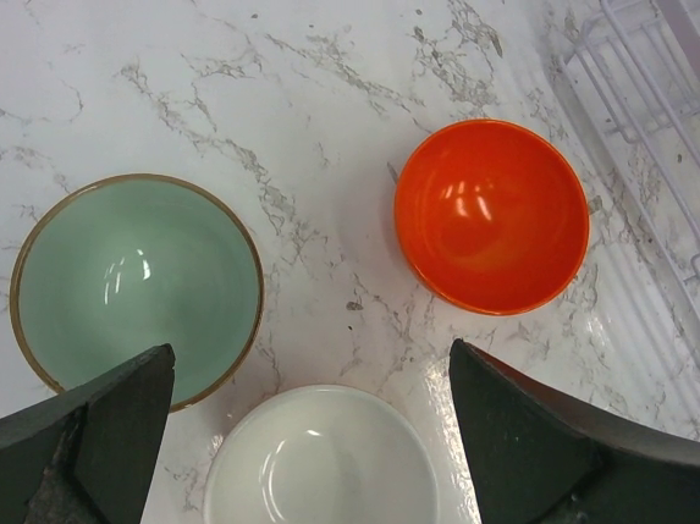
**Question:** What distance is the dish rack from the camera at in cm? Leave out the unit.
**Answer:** 35.5

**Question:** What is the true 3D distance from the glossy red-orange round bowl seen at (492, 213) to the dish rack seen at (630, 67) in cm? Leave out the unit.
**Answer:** 18.3

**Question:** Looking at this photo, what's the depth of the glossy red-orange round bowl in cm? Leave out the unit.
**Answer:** 29.7

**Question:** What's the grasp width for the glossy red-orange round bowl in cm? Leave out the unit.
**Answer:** 11.2

